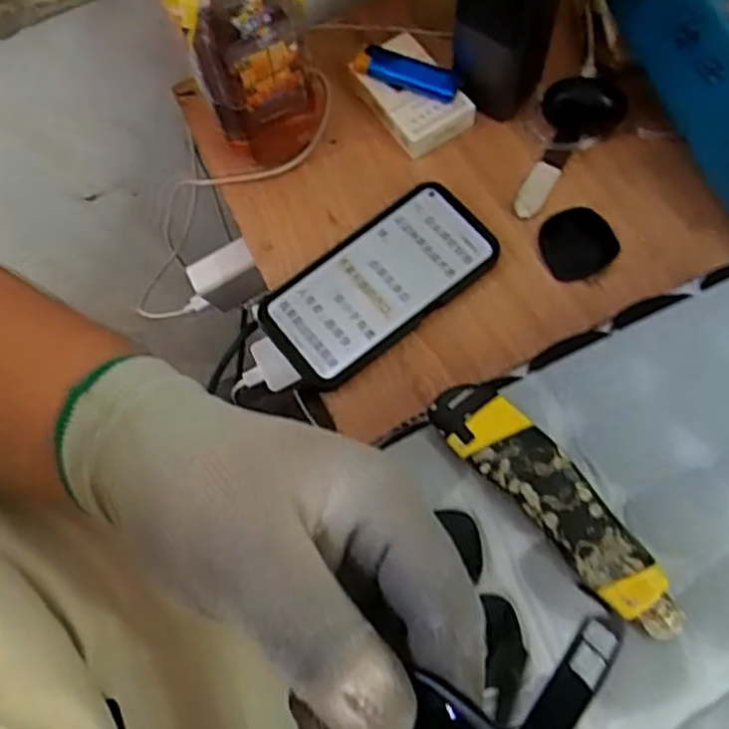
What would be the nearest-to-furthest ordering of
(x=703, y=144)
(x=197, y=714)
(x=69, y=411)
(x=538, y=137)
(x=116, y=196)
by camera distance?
(x=69, y=411), (x=197, y=714), (x=703, y=144), (x=538, y=137), (x=116, y=196)

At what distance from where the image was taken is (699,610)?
345 mm

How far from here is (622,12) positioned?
47.3 cm

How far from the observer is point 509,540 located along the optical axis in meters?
0.367

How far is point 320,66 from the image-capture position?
0.556m

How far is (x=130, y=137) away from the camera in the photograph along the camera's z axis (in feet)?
2.037

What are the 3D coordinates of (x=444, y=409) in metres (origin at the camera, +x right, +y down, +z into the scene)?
(0.043, 0.024, 0.372)

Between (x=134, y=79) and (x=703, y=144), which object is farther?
(x=134, y=79)

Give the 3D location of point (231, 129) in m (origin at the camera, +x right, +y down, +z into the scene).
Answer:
(-0.096, -0.168, 0.499)

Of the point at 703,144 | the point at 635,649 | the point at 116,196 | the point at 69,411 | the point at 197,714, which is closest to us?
the point at 69,411

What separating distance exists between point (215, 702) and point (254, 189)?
1.210ft

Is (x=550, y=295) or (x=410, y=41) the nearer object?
(x=550, y=295)

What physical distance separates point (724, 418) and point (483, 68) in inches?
11.45

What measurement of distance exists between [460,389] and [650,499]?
0.115m

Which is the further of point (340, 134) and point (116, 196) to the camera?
point (116, 196)

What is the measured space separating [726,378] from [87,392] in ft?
1.079

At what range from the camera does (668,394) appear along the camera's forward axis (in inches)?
15.00

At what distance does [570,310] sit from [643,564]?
0.197m

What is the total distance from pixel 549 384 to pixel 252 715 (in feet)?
0.733

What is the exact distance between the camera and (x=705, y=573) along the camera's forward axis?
35.1 centimetres

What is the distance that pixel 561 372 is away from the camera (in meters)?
0.387

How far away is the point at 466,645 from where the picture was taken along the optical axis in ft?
0.597

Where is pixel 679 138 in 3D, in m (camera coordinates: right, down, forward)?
(0.235, -0.168, 0.518)
